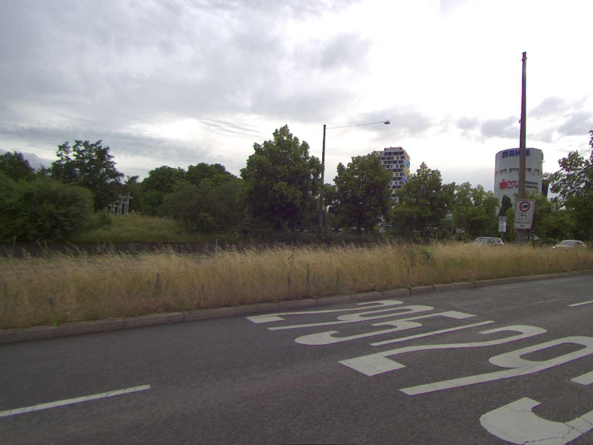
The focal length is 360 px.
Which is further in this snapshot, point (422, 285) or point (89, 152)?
point (89, 152)

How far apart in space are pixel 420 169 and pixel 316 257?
37512 millimetres

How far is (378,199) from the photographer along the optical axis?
127 feet

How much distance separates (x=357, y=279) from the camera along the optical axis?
9944 millimetres

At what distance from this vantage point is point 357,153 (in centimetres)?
4083

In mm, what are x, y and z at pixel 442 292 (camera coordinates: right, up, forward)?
(4061, -1876, 9892)

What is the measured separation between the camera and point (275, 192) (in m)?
31.6

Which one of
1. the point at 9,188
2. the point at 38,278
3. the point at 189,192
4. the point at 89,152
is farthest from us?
the point at 89,152

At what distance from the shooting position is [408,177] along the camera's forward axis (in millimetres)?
44035

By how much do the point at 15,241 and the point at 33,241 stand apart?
36.3 inches

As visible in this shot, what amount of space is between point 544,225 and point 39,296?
2846 inches

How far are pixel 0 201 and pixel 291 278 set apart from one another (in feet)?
77.3

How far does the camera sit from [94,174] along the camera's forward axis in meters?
54.4

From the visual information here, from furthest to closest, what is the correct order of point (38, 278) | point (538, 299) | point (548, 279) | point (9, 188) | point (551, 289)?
point (9, 188) > point (548, 279) > point (551, 289) > point (538, 299) > point (38, 278)

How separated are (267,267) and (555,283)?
9.53 meters

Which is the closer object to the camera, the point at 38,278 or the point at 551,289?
the point at 38,278

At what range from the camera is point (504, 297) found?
29.3 ft

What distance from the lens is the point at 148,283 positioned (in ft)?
24.5

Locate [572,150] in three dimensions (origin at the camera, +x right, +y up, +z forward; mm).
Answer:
(18810, 4744, 23816)

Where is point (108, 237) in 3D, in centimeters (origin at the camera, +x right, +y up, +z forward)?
(-1325, -103, 2670)

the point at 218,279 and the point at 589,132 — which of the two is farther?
the point at 589,132

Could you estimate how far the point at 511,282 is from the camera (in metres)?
12.1

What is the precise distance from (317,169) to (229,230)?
378 inches
